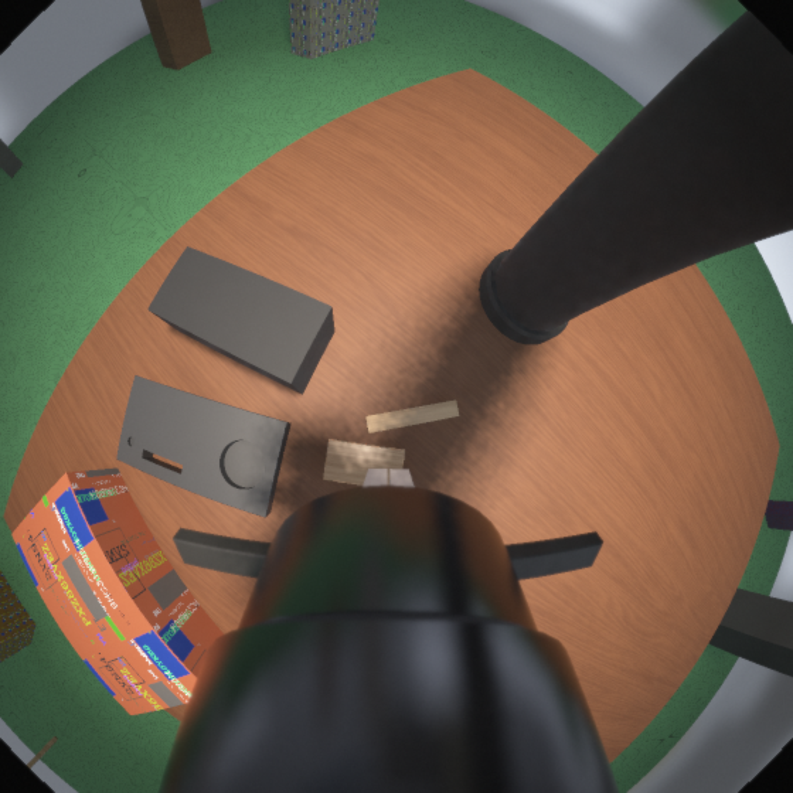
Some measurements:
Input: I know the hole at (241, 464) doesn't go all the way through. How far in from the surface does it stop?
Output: 0.4 inches
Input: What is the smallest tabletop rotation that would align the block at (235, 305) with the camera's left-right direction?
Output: 24°
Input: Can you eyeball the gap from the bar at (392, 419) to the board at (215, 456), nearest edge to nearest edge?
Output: 2.2 inches
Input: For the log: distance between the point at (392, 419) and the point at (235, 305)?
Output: 5.5 inches
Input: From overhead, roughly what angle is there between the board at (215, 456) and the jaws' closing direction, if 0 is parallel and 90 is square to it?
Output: 13°
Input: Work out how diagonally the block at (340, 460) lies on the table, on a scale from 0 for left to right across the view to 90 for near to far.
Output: 8°
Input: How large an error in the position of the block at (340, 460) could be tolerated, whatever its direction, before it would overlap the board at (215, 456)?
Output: 1.2 inches
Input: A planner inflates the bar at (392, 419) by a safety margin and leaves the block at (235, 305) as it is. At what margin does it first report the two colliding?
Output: 2.0 inches
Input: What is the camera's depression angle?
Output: 79°
